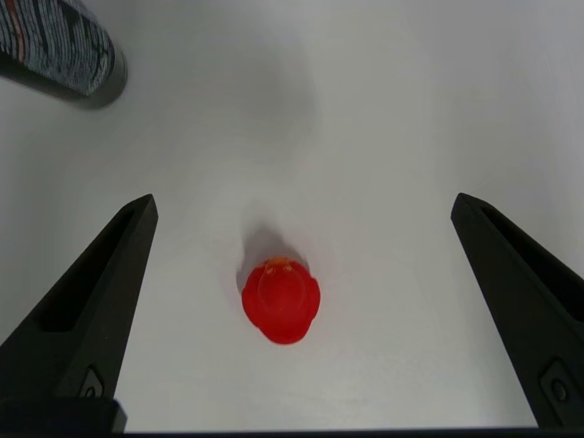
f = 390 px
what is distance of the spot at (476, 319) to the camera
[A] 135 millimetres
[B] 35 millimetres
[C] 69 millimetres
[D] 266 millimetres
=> [D] 266 millimetres
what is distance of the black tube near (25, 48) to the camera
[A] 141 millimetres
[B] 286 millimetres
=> [A] 141 millimetres
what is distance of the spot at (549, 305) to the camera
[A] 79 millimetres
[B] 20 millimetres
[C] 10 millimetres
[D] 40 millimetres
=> [A] 79 millimetres
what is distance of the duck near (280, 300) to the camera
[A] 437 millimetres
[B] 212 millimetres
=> [B] 212 millimetres
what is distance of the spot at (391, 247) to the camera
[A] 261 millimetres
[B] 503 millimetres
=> [A] 261 millimetres
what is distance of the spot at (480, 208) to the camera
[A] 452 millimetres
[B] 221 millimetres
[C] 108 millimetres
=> [C] 108 millimetres
